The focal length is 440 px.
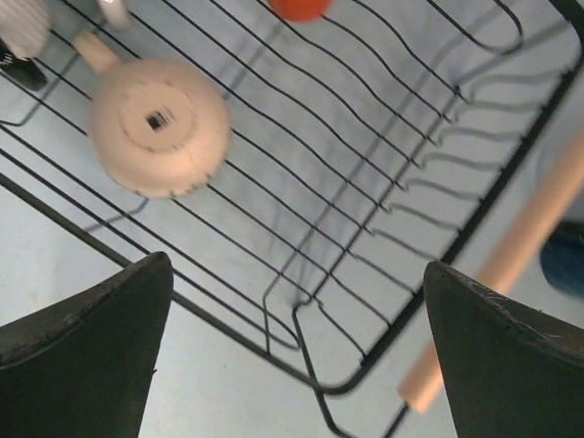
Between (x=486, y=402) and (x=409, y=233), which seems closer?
(x=486, y=402)

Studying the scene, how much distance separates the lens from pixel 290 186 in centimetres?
41.6

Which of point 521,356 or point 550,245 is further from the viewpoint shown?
point 550,245

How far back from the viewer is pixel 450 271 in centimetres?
12.7

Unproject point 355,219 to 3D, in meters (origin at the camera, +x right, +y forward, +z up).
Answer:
(0.063, 0.429, 0.000)

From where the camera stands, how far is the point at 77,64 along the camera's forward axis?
38.9 centimetres

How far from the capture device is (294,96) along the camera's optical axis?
0.414 metres

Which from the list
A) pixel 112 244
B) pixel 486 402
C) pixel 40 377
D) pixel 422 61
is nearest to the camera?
pixel 40 377

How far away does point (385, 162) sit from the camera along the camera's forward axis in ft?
1.404

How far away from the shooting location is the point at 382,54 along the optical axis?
426mm

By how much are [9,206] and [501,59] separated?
1.610 ft

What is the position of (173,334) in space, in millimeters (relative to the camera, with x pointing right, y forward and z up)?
(-111, 410, -108)

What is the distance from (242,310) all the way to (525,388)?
35.3 centimetres

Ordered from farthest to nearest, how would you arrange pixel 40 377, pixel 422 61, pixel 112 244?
pixel 422 61, pixel 112 244, pixel 40 377

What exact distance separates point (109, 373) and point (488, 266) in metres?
0.209

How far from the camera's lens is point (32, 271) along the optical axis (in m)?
0.391

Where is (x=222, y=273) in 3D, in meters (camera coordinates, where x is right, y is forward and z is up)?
(-0.065, 0.413, -0.051)

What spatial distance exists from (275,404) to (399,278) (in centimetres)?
17.5

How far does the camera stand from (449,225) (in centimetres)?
44.3

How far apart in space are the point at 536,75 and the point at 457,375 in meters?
0.441

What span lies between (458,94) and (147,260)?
1.273ft

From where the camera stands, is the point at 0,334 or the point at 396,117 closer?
the point at 0,334

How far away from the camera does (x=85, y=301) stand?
10.5 cm
